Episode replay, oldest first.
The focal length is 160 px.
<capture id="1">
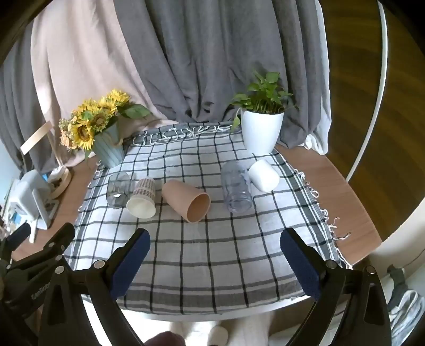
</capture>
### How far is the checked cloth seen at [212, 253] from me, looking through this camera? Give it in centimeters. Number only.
31.5

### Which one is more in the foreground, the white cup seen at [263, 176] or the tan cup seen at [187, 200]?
tan cup

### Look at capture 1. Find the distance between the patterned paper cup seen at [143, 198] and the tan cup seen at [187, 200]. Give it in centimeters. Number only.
10.6

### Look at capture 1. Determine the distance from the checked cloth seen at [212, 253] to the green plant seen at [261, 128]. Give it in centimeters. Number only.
36.8

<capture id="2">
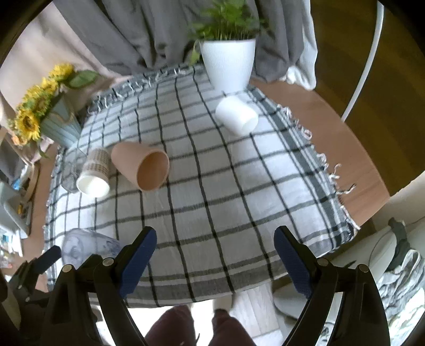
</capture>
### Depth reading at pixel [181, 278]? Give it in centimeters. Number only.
21.2

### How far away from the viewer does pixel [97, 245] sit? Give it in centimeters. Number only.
14.8

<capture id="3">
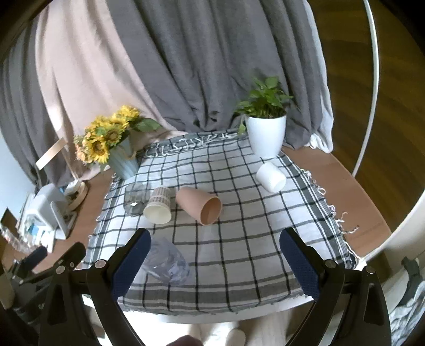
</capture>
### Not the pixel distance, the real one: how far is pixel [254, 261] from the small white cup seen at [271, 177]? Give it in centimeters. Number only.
21.5

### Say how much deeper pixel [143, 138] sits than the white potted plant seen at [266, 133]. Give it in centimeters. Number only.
17.1

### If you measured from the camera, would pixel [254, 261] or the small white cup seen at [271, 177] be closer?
pixel [254, 261]

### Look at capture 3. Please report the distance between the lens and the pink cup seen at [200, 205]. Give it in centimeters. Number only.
35.9

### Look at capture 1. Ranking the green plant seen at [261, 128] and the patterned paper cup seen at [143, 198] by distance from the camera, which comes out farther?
green plant

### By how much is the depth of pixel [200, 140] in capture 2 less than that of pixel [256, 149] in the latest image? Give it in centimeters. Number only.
23.7

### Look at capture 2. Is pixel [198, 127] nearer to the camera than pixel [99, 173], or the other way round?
pixel [99, 173]

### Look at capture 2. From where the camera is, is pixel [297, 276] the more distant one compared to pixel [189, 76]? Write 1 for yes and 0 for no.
0

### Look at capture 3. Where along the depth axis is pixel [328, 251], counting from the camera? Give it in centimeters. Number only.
27.6

